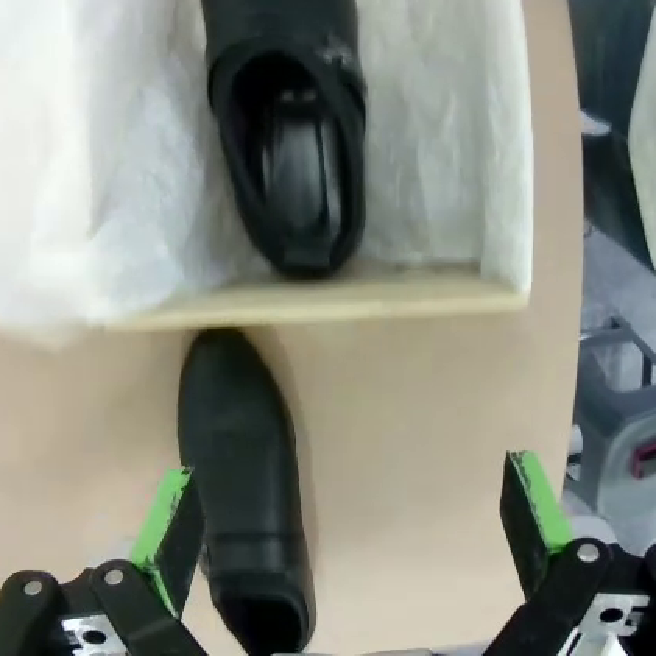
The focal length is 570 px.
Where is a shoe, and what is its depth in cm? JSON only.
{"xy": [287, 86], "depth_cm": 23.6}
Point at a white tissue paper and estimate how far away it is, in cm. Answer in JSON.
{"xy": [86, 204], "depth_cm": 22.6}
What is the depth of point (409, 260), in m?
0.329
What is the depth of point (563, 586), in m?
0.078
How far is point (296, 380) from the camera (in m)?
0.387
